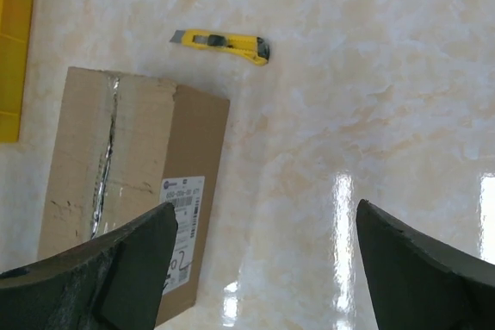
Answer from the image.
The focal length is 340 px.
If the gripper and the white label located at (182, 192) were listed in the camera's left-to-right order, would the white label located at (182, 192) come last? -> no
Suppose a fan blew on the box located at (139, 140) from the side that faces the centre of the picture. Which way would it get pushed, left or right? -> left
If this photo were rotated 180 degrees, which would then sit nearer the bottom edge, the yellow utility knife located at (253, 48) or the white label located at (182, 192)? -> the yellow utility knife
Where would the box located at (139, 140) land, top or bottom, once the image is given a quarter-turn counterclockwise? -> bottom
